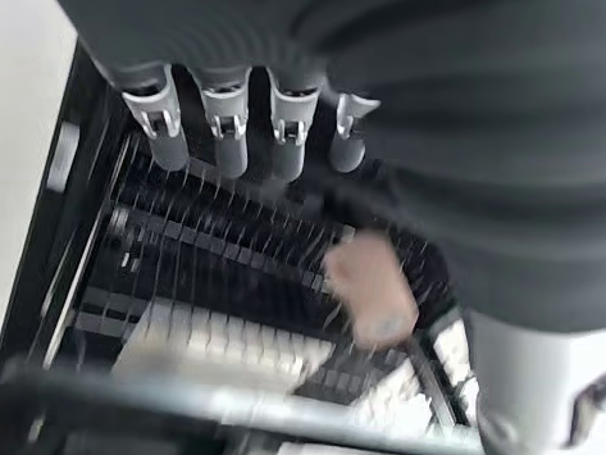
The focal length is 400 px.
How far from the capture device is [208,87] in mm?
142

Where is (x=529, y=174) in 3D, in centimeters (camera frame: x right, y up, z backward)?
(3.4, 0.8, -6.2)

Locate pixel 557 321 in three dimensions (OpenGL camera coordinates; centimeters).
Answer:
(5.0, -1.8, -8.2)

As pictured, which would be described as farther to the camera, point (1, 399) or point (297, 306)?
point (297, 306)

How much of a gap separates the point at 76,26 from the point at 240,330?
49.3 cm

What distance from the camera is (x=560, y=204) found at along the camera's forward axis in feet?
0.212

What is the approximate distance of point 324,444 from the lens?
23.8cm

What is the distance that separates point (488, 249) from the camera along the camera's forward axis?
0.076 m

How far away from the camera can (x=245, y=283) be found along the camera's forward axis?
20.49 inches

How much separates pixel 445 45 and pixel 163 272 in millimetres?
473

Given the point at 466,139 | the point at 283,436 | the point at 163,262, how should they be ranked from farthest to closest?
the point at 163,262 → the point at 283,436 → the point at 466,139

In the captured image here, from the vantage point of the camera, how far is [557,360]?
0.089 metres

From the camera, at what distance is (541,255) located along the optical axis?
72mm

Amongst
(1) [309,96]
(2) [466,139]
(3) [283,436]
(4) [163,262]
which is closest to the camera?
(2) [466,139]

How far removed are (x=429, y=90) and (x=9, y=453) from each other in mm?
275

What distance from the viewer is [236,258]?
0.494m

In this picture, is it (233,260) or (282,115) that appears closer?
(282,115)

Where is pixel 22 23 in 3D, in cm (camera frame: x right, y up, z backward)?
(-20.3, 14.7, -28.2)

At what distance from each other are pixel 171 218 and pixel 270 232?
0.379ft

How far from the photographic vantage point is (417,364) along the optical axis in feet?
1.955

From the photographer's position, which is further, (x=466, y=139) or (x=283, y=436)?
(x=283, y=436)

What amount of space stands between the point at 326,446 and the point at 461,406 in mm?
386

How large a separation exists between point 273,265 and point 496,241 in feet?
1.469
